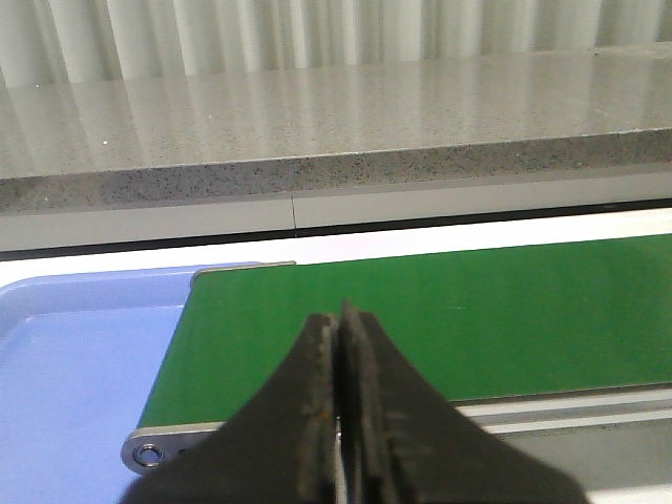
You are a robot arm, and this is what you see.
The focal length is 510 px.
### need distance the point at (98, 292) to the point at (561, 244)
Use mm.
roughly 395mm

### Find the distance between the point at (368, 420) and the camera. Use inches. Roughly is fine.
Close to 3in.

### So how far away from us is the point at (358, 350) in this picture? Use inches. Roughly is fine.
It's about 4in away.

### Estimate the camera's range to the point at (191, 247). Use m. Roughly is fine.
0.58m.

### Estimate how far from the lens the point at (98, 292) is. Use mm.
It's roughly 467mm from the lens.

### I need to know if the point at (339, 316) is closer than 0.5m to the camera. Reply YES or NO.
YES

